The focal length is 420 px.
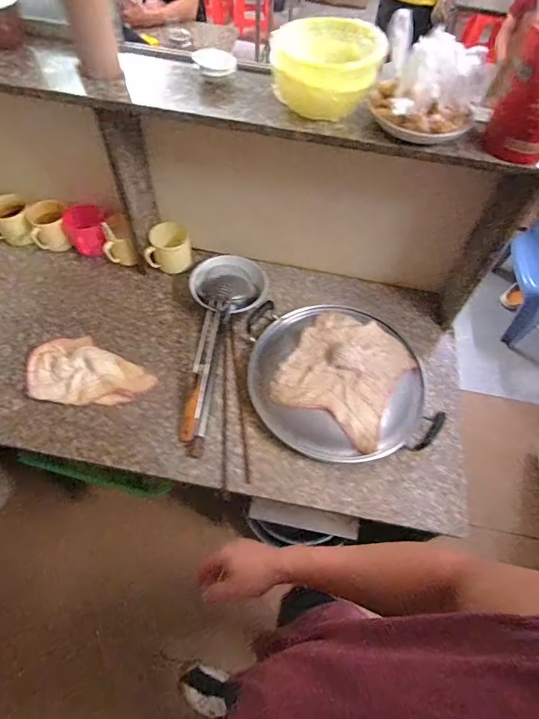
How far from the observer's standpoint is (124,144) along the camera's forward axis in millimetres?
828

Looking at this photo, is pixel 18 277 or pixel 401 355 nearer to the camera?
pixel 401 355

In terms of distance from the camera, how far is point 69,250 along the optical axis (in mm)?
1104

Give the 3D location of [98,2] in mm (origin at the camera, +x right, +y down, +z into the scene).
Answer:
(-273, -570, 666)

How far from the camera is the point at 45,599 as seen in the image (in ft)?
4.970

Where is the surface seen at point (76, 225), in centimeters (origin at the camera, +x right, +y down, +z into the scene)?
(-48.5, -33.6, 104.7)

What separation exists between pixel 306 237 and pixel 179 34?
1546 mm

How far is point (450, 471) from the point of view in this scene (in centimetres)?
85.8

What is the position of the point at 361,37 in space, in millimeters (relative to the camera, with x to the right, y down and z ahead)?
(148, -520, 672)

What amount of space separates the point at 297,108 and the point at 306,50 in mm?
81

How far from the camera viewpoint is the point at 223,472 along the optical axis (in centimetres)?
83.9

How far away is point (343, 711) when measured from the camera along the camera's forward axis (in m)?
0.400

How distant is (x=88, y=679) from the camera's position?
1493 millimetres

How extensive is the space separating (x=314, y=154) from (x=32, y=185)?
740 mm

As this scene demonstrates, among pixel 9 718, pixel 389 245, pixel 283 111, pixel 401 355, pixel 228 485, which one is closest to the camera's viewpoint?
pixel 283 111

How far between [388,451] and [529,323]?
4.802 feet

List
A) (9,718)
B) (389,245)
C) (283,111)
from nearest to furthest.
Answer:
(283,111)
(389,245)
(9,718)

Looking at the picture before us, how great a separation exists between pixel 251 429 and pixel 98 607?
45.94 inches

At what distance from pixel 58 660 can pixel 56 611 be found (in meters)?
0.152

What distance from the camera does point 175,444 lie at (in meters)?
0.865

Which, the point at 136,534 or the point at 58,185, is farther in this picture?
the point at 136,534

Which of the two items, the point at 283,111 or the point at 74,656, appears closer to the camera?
the point at 283,111

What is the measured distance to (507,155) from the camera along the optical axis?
715 millimetres
